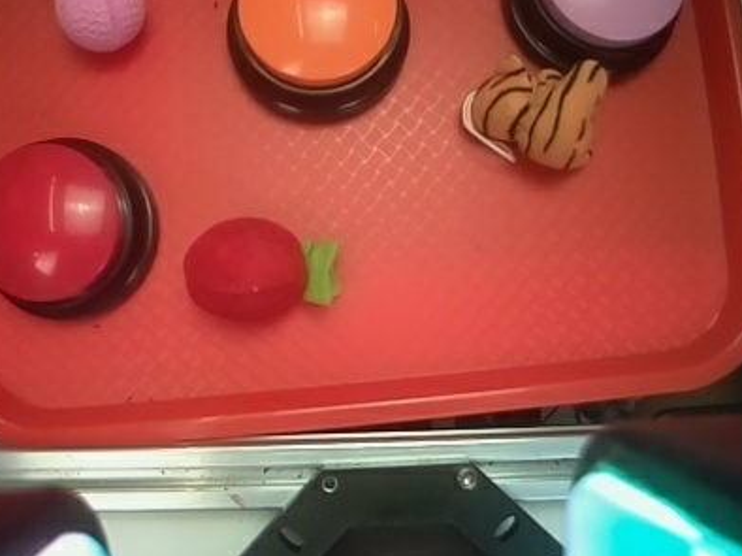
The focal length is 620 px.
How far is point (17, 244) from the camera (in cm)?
26.2
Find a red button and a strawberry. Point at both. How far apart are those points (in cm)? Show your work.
Red button: at (53, 227), depth ≈ 26.3 cm
Strawberry: at (247, 270), depth ≈ 26.3 cm
Difference in the image plane ≈ 8.6 cm
Depth difference = 26.3 - 26.3 = 0.0 cm
Straight-line distance = √(difference in the image plane² + depth difference²) = √(8.6² + 0.0²) = 8.6 cm
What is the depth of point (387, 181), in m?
0.303
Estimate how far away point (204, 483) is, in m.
0.282
